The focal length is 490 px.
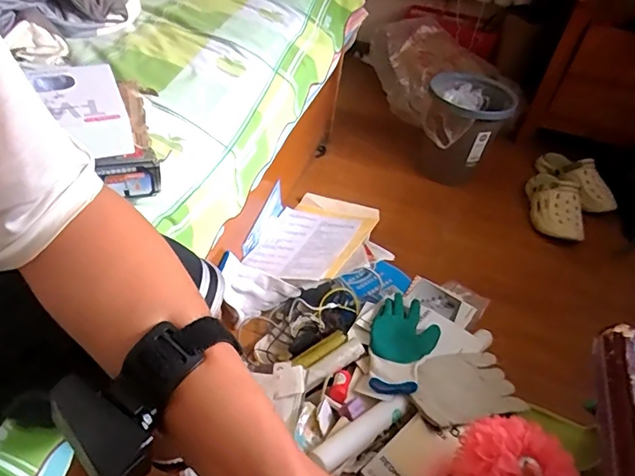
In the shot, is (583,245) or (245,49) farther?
(583,245)

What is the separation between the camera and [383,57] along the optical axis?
168.4 cm

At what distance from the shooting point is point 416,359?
0.894 metres

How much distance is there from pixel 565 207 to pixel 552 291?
0.866ft

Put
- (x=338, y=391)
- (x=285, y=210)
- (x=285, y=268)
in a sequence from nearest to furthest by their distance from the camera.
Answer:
1. (x=338, y=391)
2. (x=285, y=268)
3. (x=285, y=210)

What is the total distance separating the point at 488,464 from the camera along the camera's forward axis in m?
0.626

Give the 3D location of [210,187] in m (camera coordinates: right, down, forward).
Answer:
(-0.164, -0.078, 0.744)

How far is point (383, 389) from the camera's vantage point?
84.6cm

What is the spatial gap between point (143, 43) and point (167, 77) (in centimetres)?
14.6

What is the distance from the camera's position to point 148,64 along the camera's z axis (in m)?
0.882

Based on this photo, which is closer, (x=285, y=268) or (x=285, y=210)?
(x=285, y=268)

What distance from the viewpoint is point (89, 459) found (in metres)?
0.266

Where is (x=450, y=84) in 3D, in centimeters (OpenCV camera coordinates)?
(39.1, -45.1, 146.1)

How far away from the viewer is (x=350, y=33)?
1.307m

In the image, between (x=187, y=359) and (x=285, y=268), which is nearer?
(x=187, y=359)

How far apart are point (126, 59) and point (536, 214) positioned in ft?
3.563

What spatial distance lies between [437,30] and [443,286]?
3.164 ft

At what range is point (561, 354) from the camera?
105.7 cm

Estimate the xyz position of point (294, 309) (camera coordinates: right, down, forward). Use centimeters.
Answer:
(-4.8, 14.9, 102.1)

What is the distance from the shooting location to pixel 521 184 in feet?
4.929

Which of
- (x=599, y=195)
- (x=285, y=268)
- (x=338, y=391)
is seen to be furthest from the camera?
(x=599, y=195)

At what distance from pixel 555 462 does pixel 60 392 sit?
603mm

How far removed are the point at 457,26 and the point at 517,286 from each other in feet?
3.478
